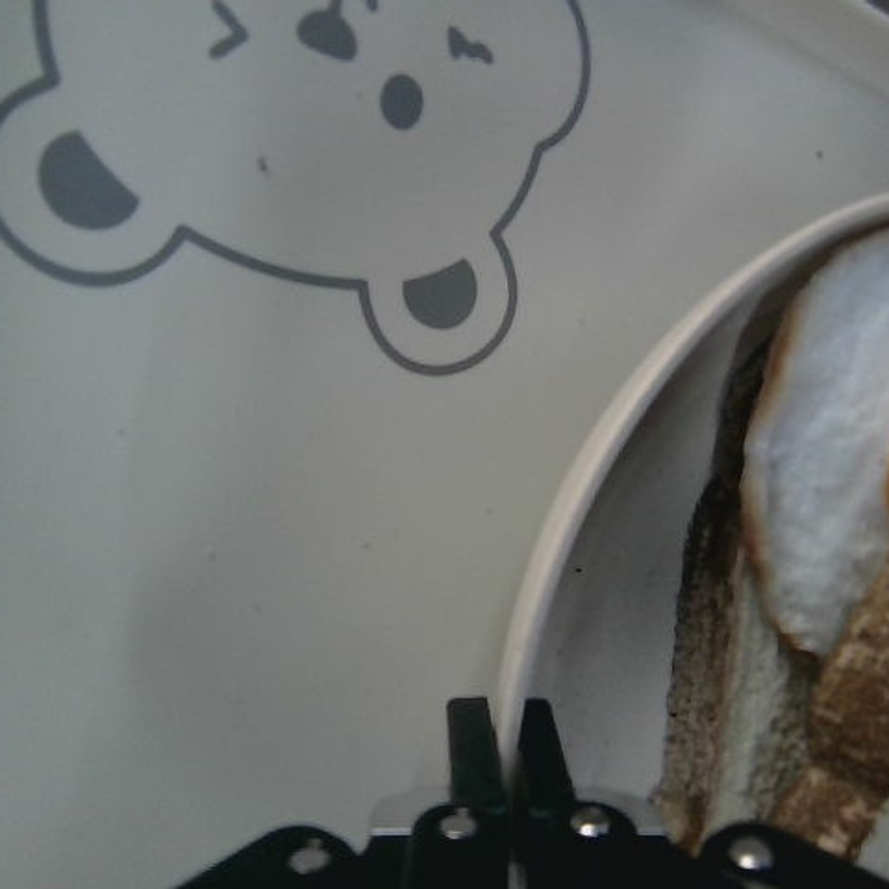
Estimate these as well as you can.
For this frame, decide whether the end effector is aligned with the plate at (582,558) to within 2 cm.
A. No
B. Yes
A
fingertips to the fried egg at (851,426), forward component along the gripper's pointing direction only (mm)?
13 mm.
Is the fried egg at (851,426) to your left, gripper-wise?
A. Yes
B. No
B
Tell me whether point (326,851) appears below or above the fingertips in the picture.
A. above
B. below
B
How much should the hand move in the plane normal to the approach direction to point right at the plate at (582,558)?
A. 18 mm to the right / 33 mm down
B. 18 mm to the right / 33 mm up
B
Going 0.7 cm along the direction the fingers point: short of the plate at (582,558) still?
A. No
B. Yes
B
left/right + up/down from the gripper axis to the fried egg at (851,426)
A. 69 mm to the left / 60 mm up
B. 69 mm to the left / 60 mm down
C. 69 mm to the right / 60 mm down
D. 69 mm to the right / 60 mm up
D
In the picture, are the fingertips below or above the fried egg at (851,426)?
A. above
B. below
B
